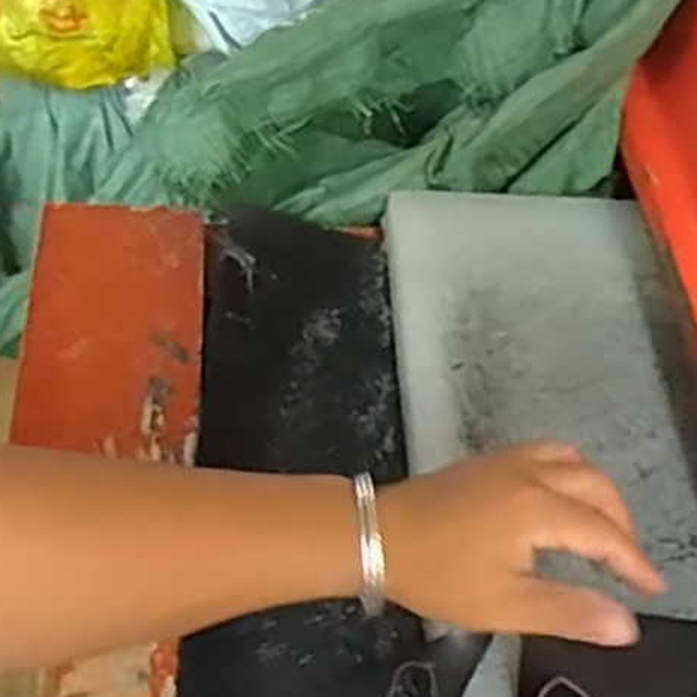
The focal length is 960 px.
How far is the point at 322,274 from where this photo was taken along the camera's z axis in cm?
66.9

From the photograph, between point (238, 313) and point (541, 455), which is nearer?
point (541, 455)

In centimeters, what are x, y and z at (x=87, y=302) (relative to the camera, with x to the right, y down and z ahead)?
(-16.6, -3.0, 61.9)

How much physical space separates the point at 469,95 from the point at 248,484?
0.412m

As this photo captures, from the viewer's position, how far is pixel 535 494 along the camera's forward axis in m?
0.423

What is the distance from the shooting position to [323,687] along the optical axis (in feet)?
1.734

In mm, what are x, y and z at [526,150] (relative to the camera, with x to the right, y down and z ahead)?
(133, -148, 706)

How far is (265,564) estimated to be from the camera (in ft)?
1.343

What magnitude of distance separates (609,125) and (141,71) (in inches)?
30.98

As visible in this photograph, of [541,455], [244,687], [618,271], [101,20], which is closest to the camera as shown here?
[541,455]

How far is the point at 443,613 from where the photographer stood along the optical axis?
1.359 ft

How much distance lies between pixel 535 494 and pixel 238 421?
23.3cm

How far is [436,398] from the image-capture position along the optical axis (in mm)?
605

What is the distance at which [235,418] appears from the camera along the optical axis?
23.59 inches

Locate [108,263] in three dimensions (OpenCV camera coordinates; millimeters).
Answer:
(-158, -56, 637)

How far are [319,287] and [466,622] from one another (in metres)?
0.308

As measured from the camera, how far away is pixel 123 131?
1.295 meters

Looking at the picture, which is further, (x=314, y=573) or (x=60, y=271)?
(x=60, y=271)

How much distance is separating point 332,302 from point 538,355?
14.6cm

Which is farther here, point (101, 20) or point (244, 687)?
point (101, 20)

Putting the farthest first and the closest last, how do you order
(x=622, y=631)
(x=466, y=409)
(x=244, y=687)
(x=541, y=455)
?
(x=466, y=409) > (x=244, y=687) > (x=541, y=455) > (x=622, y=631)

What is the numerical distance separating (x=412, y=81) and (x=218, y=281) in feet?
0.740

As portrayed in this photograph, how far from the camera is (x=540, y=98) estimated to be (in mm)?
634
